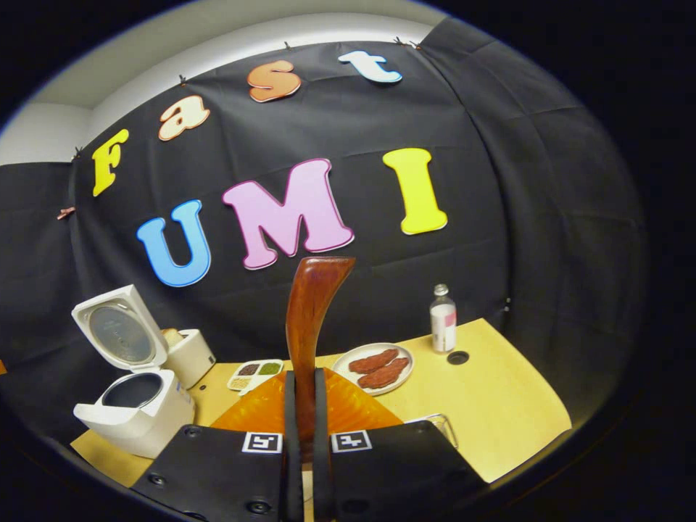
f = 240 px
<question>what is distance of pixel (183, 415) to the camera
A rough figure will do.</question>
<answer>31 cm</answer>
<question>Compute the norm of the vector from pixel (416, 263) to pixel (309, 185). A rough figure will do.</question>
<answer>41 cm</answer>
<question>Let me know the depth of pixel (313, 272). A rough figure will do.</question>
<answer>11 cm</answer>
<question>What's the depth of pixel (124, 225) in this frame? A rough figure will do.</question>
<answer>60 cm</answer>
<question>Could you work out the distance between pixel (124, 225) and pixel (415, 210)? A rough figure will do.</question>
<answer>109 cm</answer>
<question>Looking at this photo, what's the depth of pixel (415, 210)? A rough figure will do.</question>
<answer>68 cm</answer>
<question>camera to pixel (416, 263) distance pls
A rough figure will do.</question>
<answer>70 cm</answer>
